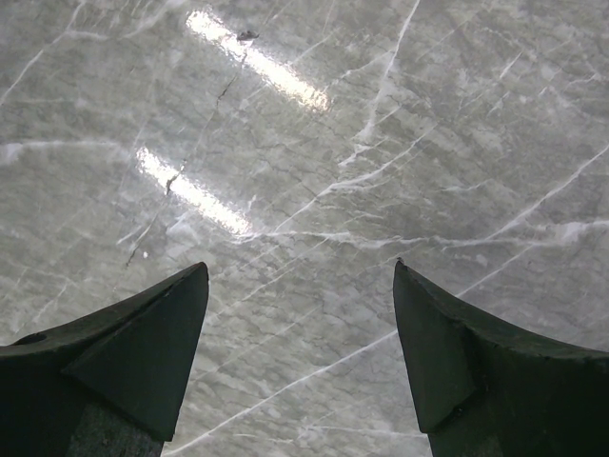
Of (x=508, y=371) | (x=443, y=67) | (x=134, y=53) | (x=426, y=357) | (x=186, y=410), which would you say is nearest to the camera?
(x=508, y=371)

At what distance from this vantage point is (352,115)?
0.765 feet

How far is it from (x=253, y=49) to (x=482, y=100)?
144mm

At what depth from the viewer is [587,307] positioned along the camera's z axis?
238 millimetres

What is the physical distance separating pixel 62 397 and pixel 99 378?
0.035ft

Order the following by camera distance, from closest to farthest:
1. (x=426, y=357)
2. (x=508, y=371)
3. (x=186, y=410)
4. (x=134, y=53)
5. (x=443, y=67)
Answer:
(x=508, y=371) → (x=426, y=357) → (x=443, y=67) → (x=134, y=53) → (x=186, y=410)

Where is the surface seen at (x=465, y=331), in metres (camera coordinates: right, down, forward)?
(0.034, 0.023, 0.082)

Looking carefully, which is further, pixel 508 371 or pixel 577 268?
pixel 577 268

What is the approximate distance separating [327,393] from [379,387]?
1.48 inches

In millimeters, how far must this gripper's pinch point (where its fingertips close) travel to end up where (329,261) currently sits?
106

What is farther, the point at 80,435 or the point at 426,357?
the point at 426,357

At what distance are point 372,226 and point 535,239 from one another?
10.2 cm

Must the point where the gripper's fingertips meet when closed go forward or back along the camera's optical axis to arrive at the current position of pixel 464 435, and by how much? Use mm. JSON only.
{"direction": "back", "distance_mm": 70}

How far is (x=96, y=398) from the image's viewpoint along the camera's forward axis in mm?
74

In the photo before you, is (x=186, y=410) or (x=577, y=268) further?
(x=186, y=410)

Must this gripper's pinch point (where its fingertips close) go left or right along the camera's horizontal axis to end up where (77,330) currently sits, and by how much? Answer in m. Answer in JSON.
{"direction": "left", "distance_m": 0.047}

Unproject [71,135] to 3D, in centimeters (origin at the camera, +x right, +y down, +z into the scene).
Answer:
(-16.8, -6.3, 25.9)

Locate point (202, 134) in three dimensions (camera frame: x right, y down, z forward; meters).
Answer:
(-0.073, -0.061, 0.247)

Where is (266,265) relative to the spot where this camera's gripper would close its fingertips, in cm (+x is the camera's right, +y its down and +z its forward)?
(-2.6, 0.8, 11.0)

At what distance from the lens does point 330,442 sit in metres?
0.281

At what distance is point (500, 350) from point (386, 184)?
0.180m

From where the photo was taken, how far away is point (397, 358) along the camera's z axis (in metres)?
0.261

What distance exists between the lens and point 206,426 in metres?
0.292

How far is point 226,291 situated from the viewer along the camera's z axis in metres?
0.267

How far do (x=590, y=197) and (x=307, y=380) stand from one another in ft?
0.726

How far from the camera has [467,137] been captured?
227 mm

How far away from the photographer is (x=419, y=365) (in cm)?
11.2
